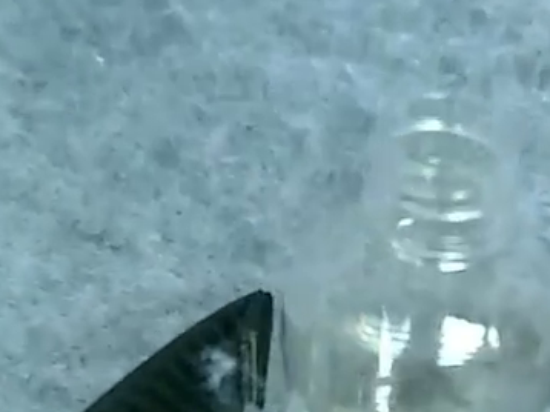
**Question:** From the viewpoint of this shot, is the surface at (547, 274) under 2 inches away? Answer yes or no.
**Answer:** no

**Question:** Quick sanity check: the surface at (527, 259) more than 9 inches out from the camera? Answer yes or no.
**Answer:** no

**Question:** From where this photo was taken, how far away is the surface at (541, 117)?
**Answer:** Measured from the camera, the surface at (541, 117) is 3.9 inches away.

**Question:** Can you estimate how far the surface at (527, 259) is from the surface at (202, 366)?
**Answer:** The real-world distance between the surface at (202, 366) and the surface at (527, 259) is approximately 2.1 inches.

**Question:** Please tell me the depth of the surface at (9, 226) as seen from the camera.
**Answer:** The surface at (9, 226) sits 5.3 inches from the camera.

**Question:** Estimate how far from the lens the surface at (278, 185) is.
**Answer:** The distance from the camera to the surface at (278, 185) is 4.6 inches.

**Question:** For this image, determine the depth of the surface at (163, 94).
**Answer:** From where the picture was taken, the surface at (163, 94) is about 4.3 inches away.

